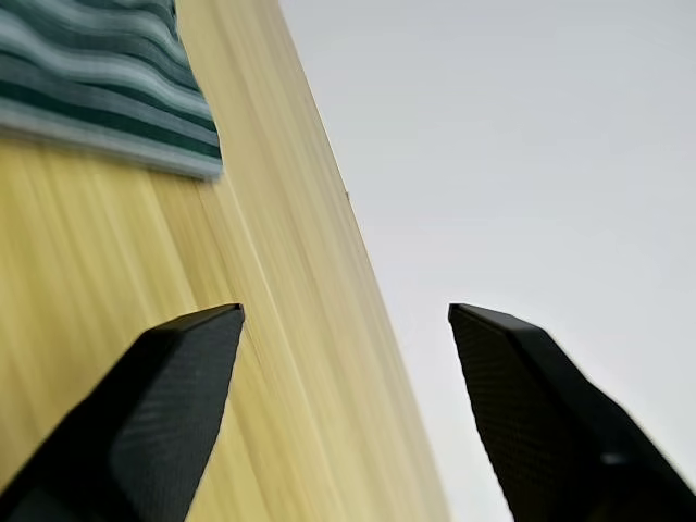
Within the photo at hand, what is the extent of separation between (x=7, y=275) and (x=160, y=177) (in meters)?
0.09

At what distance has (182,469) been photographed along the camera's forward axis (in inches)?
2.65

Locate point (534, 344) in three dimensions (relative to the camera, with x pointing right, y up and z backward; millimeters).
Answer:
(37, -12, -65)

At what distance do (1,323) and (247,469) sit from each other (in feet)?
0.39

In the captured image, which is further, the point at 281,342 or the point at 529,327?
the point at 281,342

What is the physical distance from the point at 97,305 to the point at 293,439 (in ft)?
0.47

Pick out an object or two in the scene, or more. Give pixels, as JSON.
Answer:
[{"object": "striped cloth", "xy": [99, 76]}]

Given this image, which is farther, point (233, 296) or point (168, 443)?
point (233, 296)

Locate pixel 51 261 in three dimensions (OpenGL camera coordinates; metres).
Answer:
(-0.101, 0.007, -0.111)

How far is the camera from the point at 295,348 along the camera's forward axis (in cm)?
25.5

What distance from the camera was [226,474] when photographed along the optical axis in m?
0.15

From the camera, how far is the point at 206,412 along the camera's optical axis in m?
0.08

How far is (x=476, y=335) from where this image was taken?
0.08 m

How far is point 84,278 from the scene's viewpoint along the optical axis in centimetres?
11.9

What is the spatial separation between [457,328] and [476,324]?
0.63 inches

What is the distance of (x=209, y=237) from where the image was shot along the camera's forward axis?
19.3cm

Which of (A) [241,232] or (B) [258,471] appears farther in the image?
(A) [241,232]

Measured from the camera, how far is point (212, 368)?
3.19 inches
